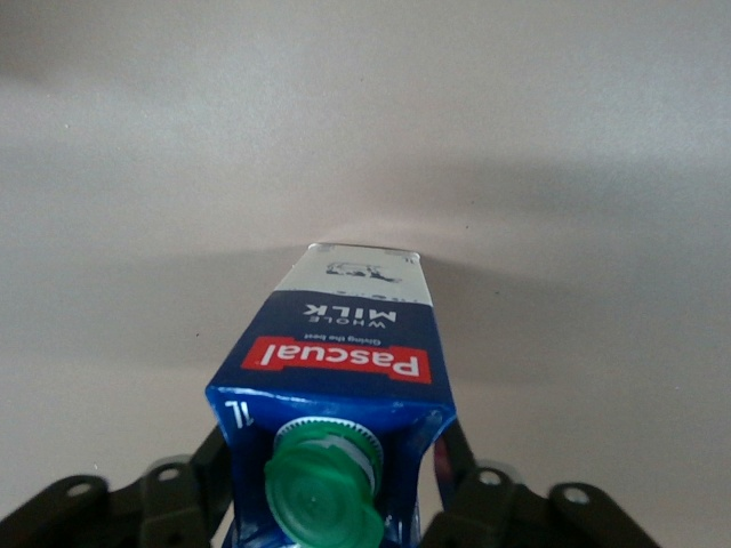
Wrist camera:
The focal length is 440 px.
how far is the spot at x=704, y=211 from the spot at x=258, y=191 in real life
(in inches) 11.5 inches
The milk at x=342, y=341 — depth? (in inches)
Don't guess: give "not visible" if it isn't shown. 5.7 inches
